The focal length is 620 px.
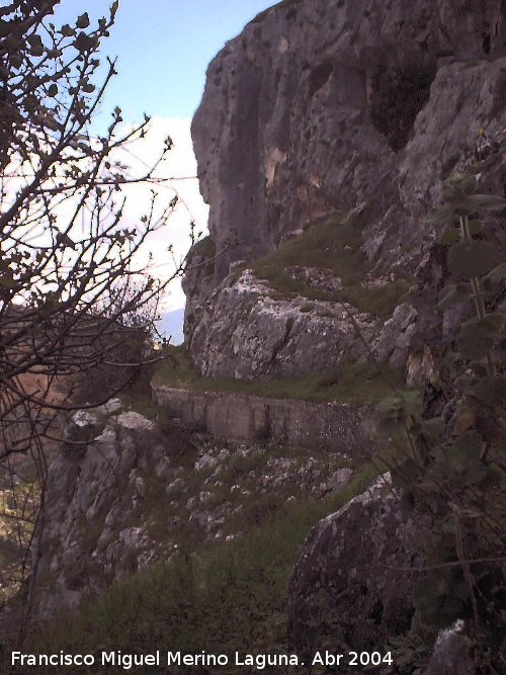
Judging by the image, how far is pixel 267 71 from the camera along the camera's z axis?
40062 mm

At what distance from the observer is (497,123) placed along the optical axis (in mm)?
19828

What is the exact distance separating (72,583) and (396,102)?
24379 millimetres

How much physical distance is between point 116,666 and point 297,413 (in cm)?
1182

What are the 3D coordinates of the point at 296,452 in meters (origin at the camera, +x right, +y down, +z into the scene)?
(1.21, 3.25, 17.33)

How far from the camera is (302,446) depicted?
17531 millimetres

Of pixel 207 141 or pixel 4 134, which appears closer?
pixel 4 134

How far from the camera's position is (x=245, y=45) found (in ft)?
137

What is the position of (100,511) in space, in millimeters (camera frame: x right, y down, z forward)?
(-5432, 6208, 21969)

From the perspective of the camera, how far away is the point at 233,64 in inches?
1651

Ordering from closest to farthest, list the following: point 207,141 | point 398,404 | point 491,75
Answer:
1. point 398,404
2. point 491,75
3. point 207,141

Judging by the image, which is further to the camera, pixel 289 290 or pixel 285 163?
pixel 285 163

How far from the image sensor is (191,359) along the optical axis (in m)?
28.3

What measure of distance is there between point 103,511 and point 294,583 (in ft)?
57.9

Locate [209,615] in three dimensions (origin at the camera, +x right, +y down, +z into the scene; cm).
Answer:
(-49, 316, 700)

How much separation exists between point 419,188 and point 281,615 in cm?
2034

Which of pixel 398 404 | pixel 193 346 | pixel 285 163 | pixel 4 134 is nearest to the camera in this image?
pixel 398 404

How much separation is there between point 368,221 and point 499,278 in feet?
85.9

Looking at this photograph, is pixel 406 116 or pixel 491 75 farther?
pixel 406 116

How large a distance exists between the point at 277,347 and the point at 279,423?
143 inches

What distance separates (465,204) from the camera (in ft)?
7.47

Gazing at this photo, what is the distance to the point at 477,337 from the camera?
2.21 metres

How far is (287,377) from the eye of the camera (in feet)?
66.5
